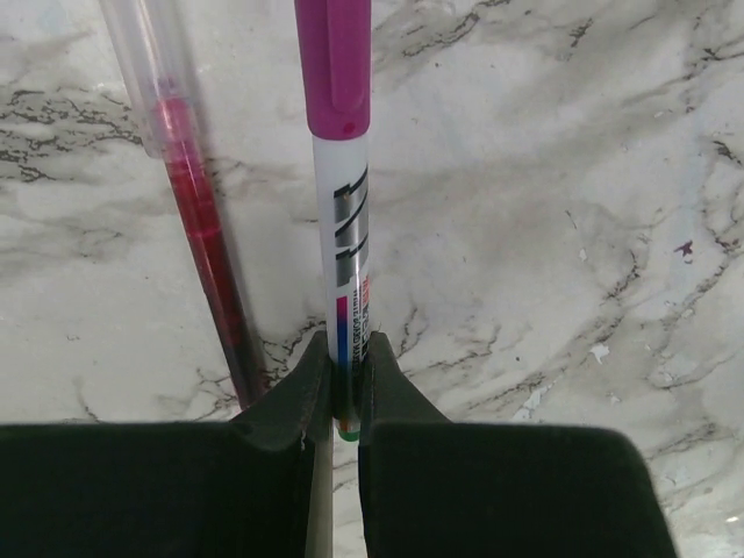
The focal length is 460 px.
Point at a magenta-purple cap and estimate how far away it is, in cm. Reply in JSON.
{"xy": [334, 28], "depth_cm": 6.3}
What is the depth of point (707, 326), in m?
0.174
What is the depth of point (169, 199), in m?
0.129
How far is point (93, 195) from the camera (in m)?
0.125
